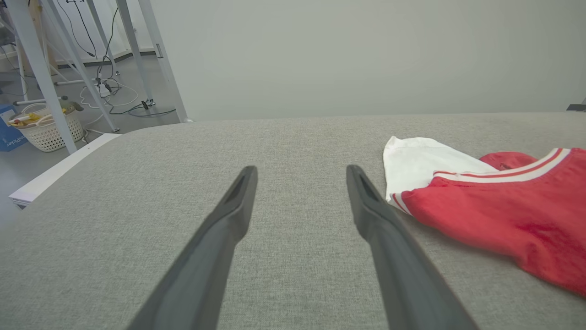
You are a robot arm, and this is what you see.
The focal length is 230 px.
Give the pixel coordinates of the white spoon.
This image doesn't seem to have a white spoon in it.
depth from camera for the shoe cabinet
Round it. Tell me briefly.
This photo doesn't show any shoe cabinet.
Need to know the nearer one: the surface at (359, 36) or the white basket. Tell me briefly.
The surface at (359, 36) is nearer.
